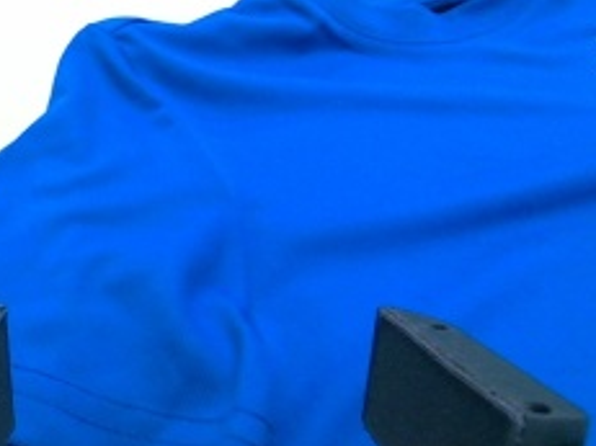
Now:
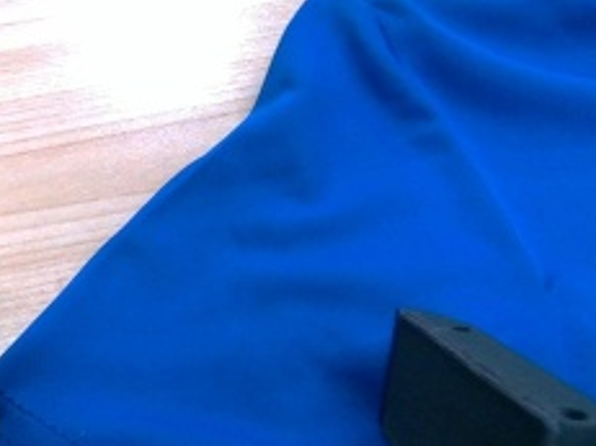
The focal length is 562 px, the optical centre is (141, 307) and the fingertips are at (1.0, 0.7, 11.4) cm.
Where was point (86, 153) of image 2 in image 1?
out of view
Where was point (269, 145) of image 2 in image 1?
[57, 137]
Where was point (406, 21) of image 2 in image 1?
[139, 47]
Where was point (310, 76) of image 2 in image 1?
[82, 88]
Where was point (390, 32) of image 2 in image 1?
[130, 55]
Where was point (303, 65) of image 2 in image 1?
[78, 83]
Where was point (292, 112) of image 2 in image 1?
[72, 114]
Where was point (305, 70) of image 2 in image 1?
[80, 86]
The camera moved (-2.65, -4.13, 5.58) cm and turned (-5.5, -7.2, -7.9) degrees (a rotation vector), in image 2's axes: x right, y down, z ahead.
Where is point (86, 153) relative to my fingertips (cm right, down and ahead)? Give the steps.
Same point in image 1: out of view, so can't triangulate
Estimated depth ≈ 13.3 cm
Right of the camera = (x − centre x) × depth ÷ focal length = (86 − 141) × 13.3 ÷ 562 = -1.3 cm
Down from the camera = (y − centre y) × depth ÷ focal length = (153 − 307) × 13.3 ÷ 562 = -3.6 cm
Offset = (right, down, depth) − fingertips = (-1.3, -3.6, 13.3) − (1.0, 0.7, 11.4) = (-2.3, -4.3, 1.9) cm
Between the fingers? no
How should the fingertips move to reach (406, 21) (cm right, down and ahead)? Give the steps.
Same point in image 1: (139, 47)
Lens distortion: small
Without the rotation = (139, 47) rotated by (5.5, 7.2, 7.9) degrees = (254, -18)
Parallax in x = 254 − 406 = -152 px
Pixels from centre = 254 − 141 = 113 px
Depth = (focal length × move right − pixels from centre × move ahead) ÷ parallax = (562 × (-2.65) − 113 × 5.58) ÷ (-152) = (-1489.3 − 630.54) ÷ (-152) = -2119.84 ÷ (-152) = 13.9 cm
Right of the camera = (x − centre x) × depth ÷ focal length = (406 − 141) × 13.9 ÷ 562 = 6.6 cm
Down from the camera = (y − centre y) × depth ÷ focal length = (21 − 307) × 13.9 ÷ 562 = -7.1 cm
Offset = (right, down, depth) − fingertips = (6.6, -7.1, 13.9) − (1.0, 0.7, 11.4) = (5.6, -7.8, 2.5) cm
Between the fingers? no
